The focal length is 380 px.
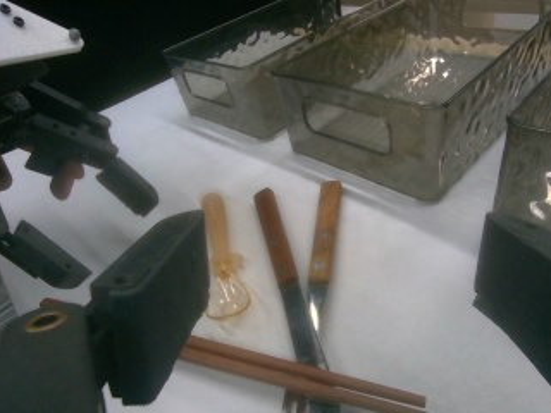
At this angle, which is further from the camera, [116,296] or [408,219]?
[408,219]

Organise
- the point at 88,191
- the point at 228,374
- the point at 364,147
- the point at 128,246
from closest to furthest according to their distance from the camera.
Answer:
the point at 228,374 → the point at 364,147 → the point at 128,246 → the point at 88,191

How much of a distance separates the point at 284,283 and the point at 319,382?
6.4 cm

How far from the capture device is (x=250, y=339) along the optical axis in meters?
0.21

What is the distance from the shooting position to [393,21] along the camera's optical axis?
40.0cm

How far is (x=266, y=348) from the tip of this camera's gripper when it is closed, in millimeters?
120

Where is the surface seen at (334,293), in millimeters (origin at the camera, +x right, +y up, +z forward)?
(36, -52, 221)

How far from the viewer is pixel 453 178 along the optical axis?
25.8 centimetres

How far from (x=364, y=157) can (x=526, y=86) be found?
153 mm

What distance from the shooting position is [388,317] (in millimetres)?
201

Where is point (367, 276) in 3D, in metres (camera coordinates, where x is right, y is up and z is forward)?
(0.056, -0.043, 0.224)

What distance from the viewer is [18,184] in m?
0.42

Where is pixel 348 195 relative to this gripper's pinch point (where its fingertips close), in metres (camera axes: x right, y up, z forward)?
(0.038, 0.015, 0.174)

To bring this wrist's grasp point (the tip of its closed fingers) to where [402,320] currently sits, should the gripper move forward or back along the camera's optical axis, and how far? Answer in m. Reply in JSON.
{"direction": "forward", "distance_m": 0.086}

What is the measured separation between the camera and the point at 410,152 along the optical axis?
23.9 centimetres

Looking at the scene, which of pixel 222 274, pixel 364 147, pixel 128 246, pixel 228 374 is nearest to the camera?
pixel 228 374

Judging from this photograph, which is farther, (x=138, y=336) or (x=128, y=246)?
(x=128, y=246)

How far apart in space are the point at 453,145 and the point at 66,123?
251 millimetres

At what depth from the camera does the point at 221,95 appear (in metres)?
0.38

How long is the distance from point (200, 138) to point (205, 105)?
38 millimetres

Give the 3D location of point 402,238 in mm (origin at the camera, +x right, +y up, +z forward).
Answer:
(84, -21, 240)

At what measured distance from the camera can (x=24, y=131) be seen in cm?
23.1

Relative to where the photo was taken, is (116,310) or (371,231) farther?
(371,231)

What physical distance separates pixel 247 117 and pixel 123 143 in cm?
16.4

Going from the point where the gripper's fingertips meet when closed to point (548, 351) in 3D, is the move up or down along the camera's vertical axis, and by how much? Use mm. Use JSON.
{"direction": "down", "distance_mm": 22}

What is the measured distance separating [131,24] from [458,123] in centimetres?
60.3

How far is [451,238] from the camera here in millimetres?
230
